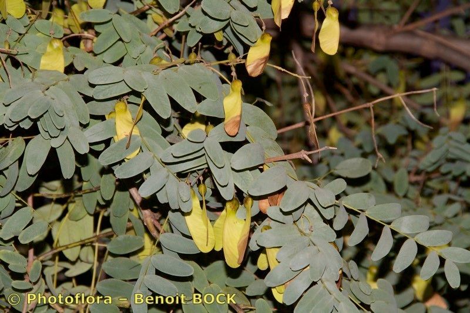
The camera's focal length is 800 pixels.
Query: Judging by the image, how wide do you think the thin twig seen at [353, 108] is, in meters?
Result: 0.003 m.
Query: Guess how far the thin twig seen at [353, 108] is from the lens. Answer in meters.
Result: 0.717 m.
